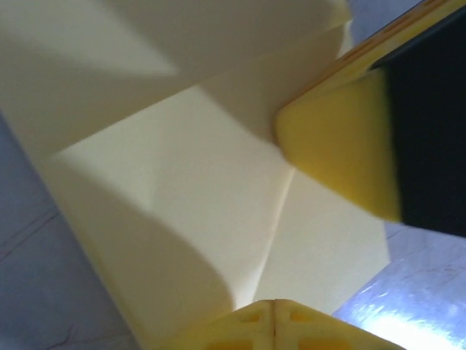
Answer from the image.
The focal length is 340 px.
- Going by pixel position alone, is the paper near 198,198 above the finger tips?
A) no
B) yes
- B
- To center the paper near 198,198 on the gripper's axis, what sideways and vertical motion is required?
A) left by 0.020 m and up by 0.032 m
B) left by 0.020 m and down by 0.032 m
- A
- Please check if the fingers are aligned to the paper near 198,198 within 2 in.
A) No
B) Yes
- B
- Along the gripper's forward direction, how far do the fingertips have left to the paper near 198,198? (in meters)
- 0.011 m
